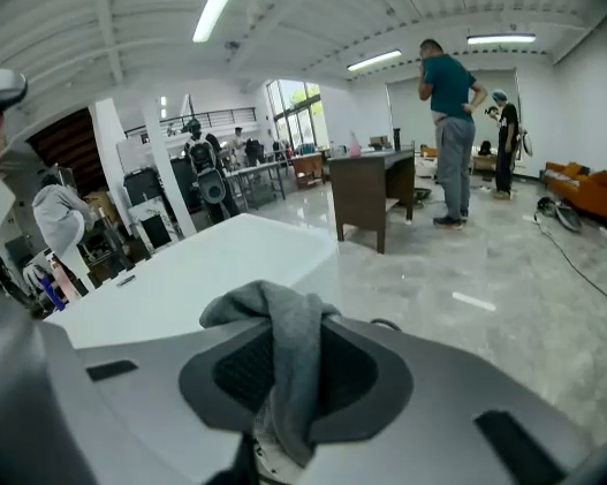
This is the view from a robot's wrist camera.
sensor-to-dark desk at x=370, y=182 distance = 1.15 meters
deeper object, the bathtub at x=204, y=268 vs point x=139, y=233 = Point x=139, y=233
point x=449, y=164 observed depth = 1.20 meters
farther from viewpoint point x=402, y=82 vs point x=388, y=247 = Point x=402, y=82
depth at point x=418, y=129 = 3.73 meters
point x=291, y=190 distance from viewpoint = 4.09 meters
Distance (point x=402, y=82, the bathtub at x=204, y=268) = 6.08 meters
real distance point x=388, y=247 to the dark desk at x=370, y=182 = 0.60 meters
